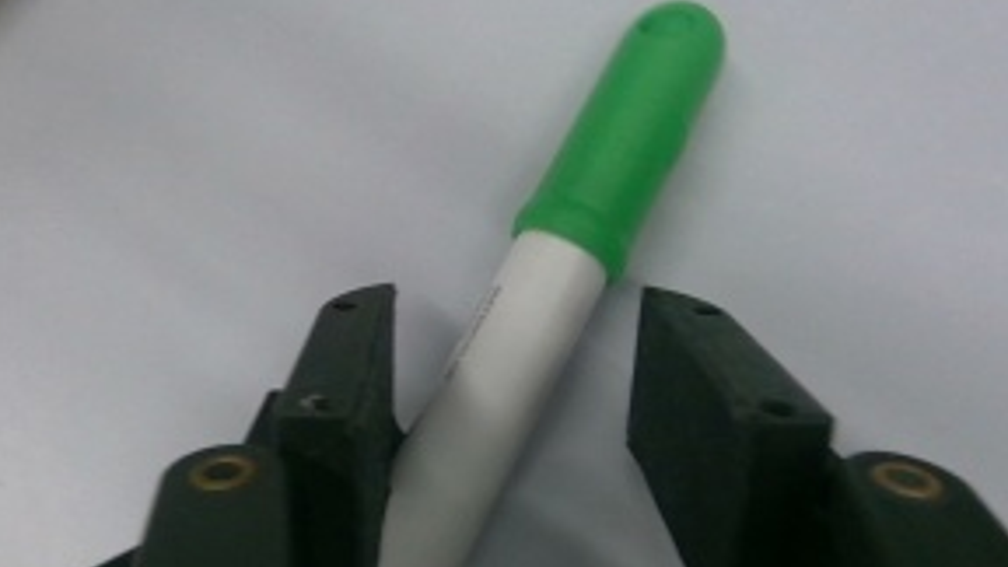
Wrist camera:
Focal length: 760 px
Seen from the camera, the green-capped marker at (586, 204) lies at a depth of 11.0 centimeters.
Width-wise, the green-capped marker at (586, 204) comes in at 1.5 centimeters.
